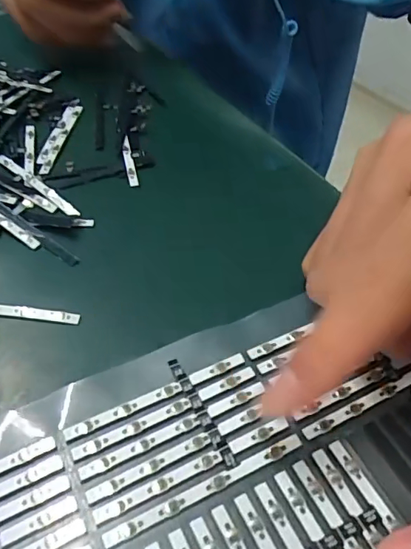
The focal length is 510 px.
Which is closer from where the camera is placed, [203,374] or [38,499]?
[38,499]

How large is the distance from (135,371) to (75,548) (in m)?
0.053

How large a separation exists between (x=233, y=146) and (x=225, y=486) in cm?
16.6

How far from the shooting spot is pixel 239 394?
0.527 ft

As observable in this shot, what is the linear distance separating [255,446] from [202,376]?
0.029m

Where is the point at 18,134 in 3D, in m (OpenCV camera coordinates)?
(-0.093, -0.070, 0.256)

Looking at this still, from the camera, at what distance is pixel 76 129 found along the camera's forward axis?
265 mm

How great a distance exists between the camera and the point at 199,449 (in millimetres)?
148

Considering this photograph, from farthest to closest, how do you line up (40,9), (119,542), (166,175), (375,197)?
(40,9), (166,175), (375,197), (119,542)

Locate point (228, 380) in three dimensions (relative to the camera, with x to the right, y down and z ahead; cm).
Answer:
(0.7, 3.4, 16.5)

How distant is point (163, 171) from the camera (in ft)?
0.804

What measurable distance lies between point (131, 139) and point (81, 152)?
1.05 inches

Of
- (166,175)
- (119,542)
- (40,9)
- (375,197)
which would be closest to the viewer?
(119,542)

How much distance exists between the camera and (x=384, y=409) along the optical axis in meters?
0.159

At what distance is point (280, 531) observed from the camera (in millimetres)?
134

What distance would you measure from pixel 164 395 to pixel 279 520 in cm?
5.0

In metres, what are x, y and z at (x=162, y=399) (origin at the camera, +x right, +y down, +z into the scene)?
(-0.013, 0.039, 0.160)

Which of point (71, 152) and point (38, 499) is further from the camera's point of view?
point (71, 152)

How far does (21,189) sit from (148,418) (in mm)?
126

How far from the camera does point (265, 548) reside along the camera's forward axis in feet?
0.430

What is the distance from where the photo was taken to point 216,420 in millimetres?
155

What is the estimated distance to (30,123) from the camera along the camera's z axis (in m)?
0.263

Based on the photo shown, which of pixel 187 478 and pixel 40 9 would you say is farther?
pixel 40 9
